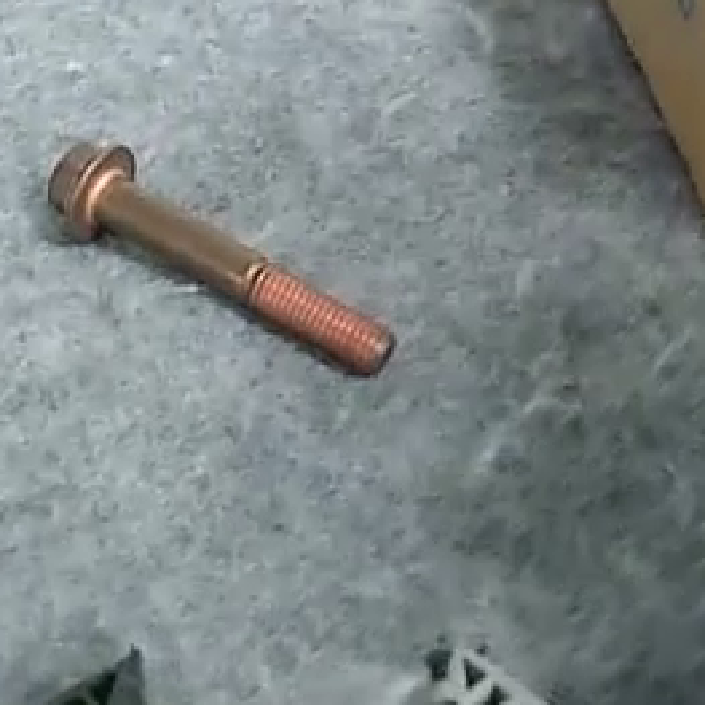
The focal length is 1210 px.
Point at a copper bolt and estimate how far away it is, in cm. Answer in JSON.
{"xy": [97, 197], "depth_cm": 24.0}
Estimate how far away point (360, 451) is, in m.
0.218
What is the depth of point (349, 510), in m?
0.213
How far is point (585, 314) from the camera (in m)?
0.229
